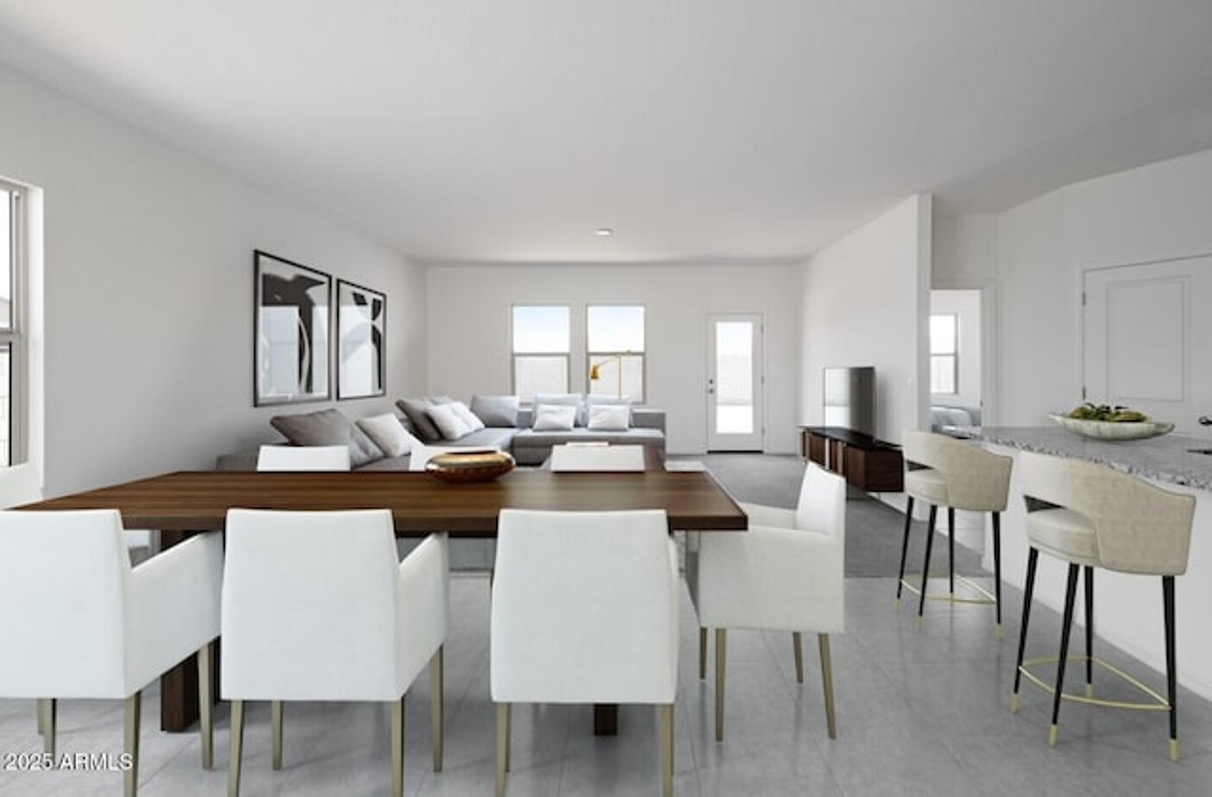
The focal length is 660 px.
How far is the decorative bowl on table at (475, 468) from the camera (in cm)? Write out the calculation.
Edges: (425, 468), (515, 465)
True size ≈ 34.6 cm
Size in the image = √((515 - 425)² + (468 - 465)²) = 90 px
Depth = focal length · true size / size in the image = 660 · 34.6 / 90 = 253.7 cm
